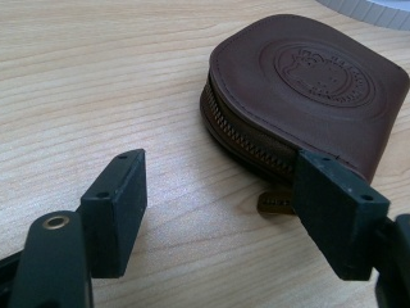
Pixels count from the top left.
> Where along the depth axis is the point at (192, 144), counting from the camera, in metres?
The camera is 0.138 m from the point at (192, 144).
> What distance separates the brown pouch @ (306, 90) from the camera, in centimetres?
Roughly 12.8 cm.
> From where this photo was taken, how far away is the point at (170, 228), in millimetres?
Roughly 113 mm.
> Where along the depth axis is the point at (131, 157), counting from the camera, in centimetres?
Roughly 9.0 cm from the viewpoint.
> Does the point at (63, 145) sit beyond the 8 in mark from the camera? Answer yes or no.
no
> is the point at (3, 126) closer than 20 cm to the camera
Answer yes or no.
yes
